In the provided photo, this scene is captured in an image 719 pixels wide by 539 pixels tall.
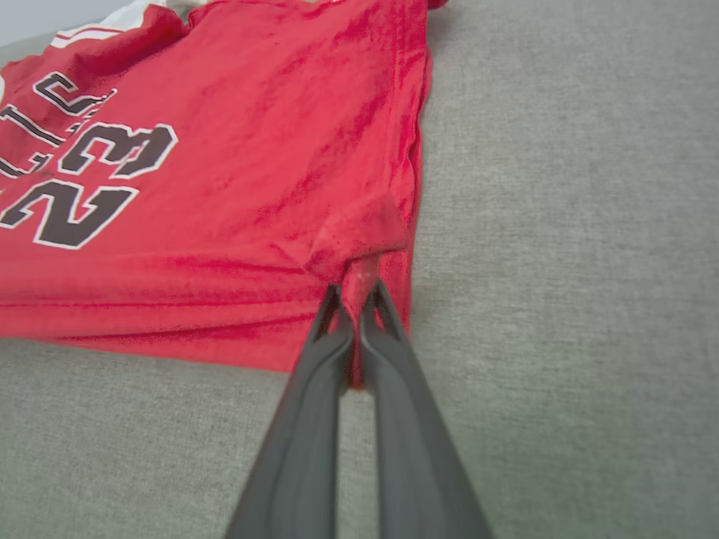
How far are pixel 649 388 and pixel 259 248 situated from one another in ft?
0.491

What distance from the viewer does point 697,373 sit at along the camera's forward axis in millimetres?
119

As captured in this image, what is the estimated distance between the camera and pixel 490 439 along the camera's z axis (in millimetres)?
123

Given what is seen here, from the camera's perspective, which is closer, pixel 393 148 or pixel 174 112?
pixel 393 148

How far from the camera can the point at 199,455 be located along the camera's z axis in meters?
0.140

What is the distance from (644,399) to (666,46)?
0.189m

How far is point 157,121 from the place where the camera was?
221mm

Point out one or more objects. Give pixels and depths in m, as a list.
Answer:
- jersey [305, 170]: 0.177 m

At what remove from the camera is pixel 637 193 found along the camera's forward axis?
150mm

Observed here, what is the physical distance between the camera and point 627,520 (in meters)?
0.108

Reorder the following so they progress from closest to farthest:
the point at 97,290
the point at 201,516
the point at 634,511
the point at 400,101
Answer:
the point at 634,511 < the point at 201,516 < the point at 97,290 < the point at 400,101

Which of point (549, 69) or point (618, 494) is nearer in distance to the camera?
point (618, 494)

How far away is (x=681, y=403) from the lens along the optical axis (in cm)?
11.7

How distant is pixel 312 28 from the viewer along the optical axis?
0.240 m

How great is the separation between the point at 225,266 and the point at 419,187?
0.091m

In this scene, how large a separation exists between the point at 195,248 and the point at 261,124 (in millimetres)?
83

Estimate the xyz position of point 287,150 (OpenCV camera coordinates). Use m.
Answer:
(-0.037, -0.061, 0.186)

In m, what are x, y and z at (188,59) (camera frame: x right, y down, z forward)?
(-0.124, -0.153, 0.257)
